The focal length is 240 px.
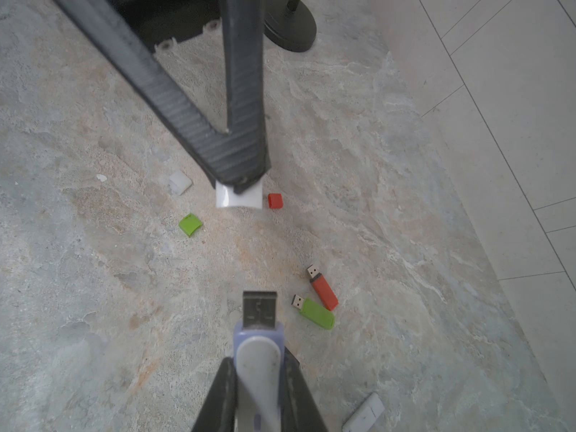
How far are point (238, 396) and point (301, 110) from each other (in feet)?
1.271

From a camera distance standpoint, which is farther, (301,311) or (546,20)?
(546,20)

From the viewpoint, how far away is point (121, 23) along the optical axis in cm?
5.9

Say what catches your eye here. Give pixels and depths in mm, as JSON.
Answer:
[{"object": "lavender-and-white usb drive", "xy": [259, 336], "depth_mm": 79}, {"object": "small white cover", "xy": [239, 201], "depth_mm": 81}]

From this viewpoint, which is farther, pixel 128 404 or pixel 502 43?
pixel 502 43

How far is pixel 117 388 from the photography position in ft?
0.589

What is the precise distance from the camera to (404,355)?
1.088 feet

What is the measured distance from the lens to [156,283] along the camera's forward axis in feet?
0.721

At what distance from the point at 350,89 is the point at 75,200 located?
45.6 centimetres

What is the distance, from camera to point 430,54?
493 mm

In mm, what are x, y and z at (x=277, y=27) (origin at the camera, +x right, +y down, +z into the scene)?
(-21, -294, 423)

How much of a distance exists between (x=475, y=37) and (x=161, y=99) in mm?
553

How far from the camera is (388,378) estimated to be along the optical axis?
1.014ft

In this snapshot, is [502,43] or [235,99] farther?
[502,43]

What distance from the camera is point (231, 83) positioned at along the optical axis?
0.071 m

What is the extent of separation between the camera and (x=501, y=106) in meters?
0.432

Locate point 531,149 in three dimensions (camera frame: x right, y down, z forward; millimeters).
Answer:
(356, -90, 416)

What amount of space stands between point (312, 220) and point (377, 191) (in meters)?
0.139
